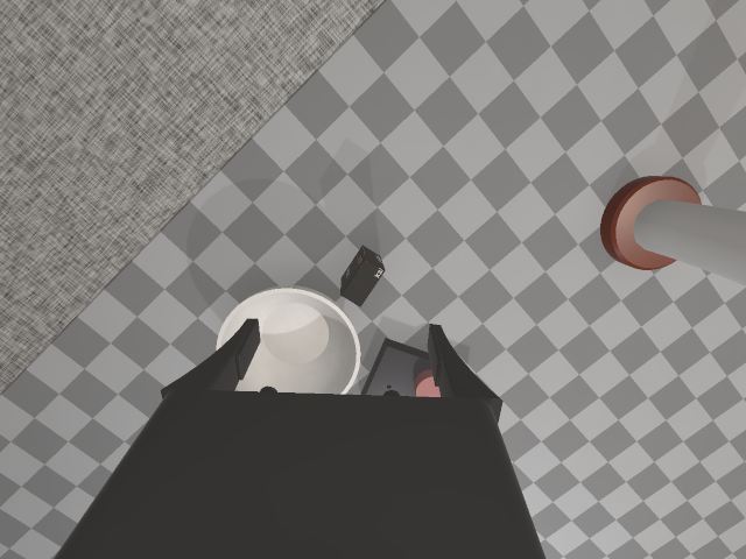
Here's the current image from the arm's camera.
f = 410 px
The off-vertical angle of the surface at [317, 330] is 90 deg.
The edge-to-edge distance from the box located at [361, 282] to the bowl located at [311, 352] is 10 mm.
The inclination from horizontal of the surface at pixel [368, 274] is 0 deg.
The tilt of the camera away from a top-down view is 16 deg.
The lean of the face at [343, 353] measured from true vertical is 35 deg.
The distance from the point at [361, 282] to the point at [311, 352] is 115 mm.
